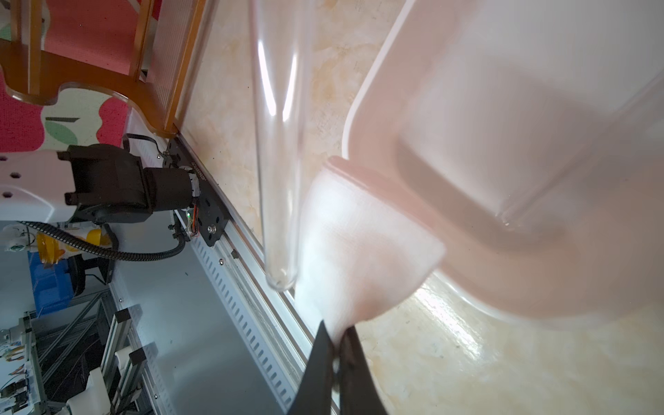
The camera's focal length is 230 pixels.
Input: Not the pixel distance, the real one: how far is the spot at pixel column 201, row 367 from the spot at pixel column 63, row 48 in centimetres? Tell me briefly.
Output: Straight line: 58.4 centimetres.
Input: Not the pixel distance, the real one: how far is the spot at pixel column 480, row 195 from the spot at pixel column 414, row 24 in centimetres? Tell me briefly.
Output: Straight line: 11.9 centimetres.
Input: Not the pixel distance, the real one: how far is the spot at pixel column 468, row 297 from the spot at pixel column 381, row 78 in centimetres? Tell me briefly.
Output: Straight line: 13.4 centimetres.
